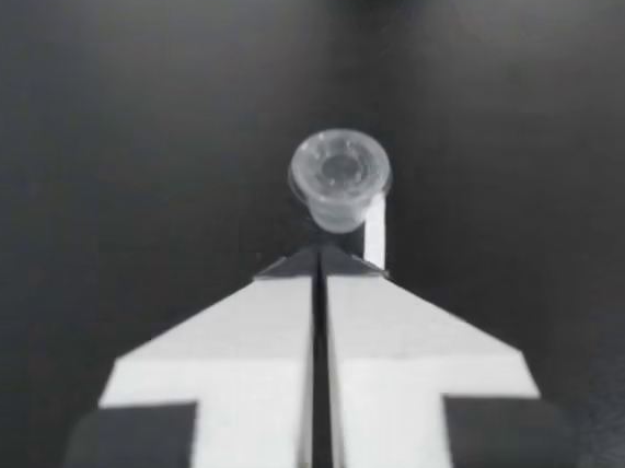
Pick the farther one: the spot at pixel (49, 256) or the spot at pixel (155, 45).
the spot at pixel (155, 45)
Need to know how much deeper the spot at pixel (95, 33) is than the spot at pixel (199, 288).
0.097 m
Has the spot at pixel (67, 292) got more than 0.2 m of space between it and the camera? (yes/no)
yes
How far does the camera sit from the spot at pixel (610, 115)?
0.360 m
What's the z-distance of the spot at pixel (570, 194) from the camera?
0.332 m
Distance, the spot at pixel (67, 292) to the spot at pixel (570, 194)?
0.237 m
